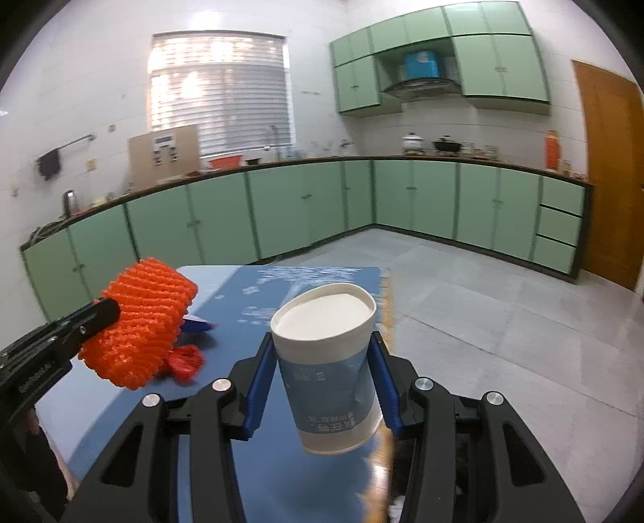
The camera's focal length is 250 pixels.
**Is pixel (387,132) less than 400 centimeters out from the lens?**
yes

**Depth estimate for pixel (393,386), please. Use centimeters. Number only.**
7.5

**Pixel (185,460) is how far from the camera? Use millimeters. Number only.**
161

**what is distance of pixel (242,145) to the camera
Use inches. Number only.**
78.6

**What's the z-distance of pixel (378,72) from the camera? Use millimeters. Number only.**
1925

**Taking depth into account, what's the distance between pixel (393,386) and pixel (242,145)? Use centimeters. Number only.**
241.5

